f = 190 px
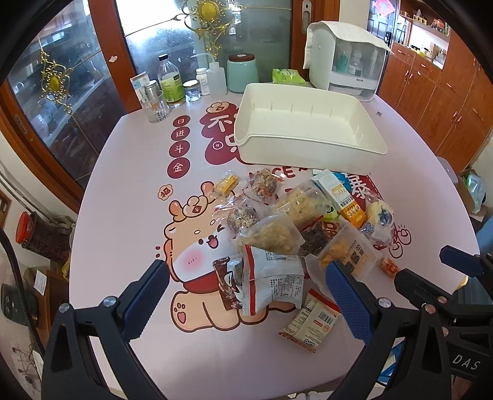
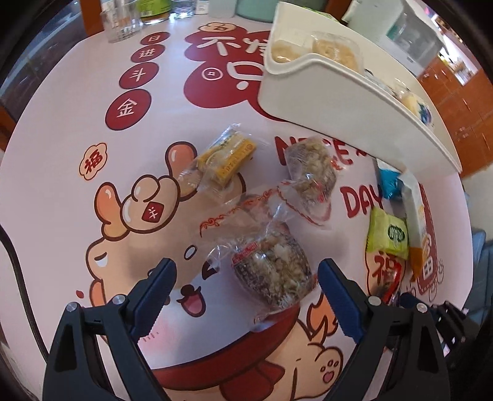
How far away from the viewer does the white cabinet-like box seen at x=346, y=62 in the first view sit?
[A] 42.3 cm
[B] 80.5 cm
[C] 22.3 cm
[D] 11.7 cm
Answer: [A]
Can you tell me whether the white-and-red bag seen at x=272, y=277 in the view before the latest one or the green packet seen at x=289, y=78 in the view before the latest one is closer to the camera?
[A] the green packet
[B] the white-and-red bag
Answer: [B]
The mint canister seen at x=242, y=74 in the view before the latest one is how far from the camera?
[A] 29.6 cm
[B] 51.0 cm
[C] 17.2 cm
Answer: [B]
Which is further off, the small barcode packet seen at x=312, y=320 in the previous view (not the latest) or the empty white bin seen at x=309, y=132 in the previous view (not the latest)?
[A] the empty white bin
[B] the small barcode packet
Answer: [A]
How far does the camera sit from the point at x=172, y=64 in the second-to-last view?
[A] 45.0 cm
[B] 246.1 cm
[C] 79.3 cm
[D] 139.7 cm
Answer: [A]
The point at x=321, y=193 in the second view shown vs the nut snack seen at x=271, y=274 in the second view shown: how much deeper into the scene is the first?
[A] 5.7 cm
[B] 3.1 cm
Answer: [B]
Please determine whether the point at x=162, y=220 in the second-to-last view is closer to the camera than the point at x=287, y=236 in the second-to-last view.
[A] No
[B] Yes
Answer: [A]
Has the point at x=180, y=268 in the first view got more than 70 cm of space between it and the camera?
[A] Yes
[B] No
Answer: [B]
